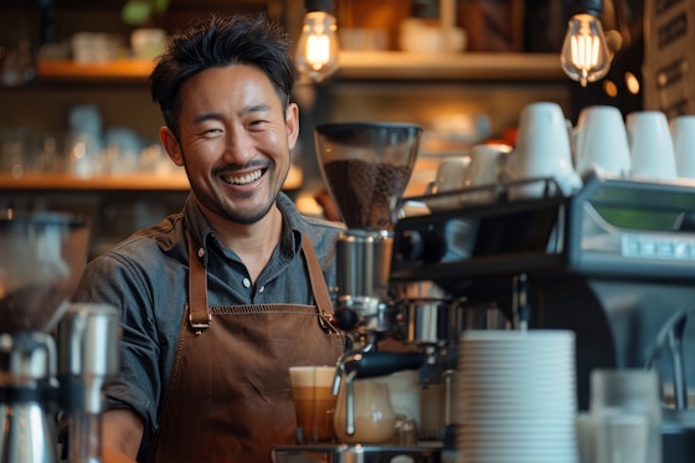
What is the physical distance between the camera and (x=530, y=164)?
2525 millimetres

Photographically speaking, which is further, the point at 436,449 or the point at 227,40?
the point at 227,40

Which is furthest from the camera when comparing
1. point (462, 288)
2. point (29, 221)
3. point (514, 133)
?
point (514, 133)

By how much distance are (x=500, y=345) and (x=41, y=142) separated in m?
4.98

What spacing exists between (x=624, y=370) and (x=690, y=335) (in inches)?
10.6

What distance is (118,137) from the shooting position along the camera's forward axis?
6.93m

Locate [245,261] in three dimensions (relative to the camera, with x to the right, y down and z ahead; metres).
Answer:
(-0.21, 0.06, 3.94)

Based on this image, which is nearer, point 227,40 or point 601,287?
point 601,287

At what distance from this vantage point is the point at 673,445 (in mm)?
2488

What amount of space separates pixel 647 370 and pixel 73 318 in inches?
29.2

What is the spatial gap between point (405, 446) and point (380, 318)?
0.63ft

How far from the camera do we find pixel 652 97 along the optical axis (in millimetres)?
4584

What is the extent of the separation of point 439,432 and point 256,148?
112cm

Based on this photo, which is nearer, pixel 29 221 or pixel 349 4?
pixel 29 221

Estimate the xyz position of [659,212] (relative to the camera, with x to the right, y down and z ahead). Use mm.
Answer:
(402, -24, 2499)

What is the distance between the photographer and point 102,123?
728 cm

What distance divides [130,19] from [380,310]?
428 centimetres

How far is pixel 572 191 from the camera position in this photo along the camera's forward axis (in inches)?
97.0

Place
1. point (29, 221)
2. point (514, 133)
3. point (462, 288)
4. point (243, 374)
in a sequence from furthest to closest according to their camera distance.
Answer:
point (514, 133) > point (243, 374) > point (462, 288) > point (29, 221)

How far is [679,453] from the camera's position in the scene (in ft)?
8.18

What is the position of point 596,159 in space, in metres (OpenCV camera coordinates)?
(0.33, -0.10, 2.59)

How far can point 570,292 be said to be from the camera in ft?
8.12

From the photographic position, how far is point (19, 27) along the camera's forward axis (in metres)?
7.25
